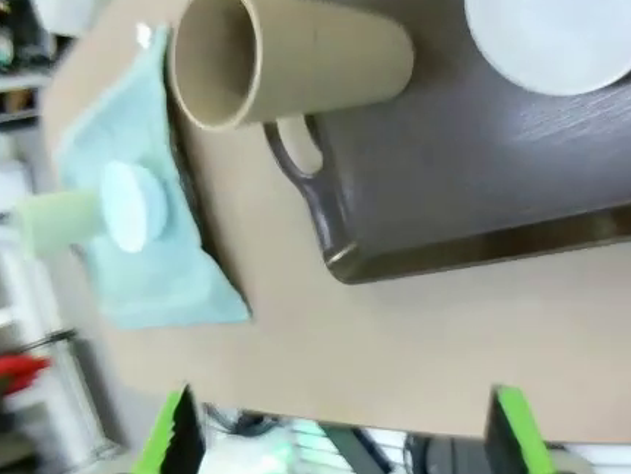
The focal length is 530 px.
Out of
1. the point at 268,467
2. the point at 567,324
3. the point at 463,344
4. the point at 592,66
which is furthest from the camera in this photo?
the point at 268,467

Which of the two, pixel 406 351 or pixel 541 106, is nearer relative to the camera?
pixel 541 106

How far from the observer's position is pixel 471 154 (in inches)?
15.39

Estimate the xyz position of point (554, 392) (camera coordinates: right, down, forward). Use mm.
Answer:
(193, 124, 387)

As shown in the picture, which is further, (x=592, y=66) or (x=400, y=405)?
(x=400, y=405)

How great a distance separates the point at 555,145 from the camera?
339 mm

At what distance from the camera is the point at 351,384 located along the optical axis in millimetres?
577

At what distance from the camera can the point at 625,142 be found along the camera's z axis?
0.299 m

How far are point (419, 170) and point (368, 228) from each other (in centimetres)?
8.2

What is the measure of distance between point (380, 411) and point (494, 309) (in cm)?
20.3

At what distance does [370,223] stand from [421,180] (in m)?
0.073

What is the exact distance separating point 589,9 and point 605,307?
20.5cm

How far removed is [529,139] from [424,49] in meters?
0.110

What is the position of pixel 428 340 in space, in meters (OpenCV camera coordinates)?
(0.105, 0.095, 0.478)

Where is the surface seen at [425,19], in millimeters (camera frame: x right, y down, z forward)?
(85, -169, 385)

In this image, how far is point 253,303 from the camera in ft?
2.175

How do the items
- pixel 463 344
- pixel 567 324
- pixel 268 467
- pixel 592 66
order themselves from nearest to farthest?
pixel 592 66 → pixel 567 324 → pixel 463 344 → pixel 268 467

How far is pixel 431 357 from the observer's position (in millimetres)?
480

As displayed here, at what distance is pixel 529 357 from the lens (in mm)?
400

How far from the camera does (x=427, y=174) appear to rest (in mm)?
426

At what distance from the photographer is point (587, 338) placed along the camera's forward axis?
35.7cm

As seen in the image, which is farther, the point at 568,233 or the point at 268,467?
the point at 268,467

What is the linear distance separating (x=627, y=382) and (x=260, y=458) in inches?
29.42
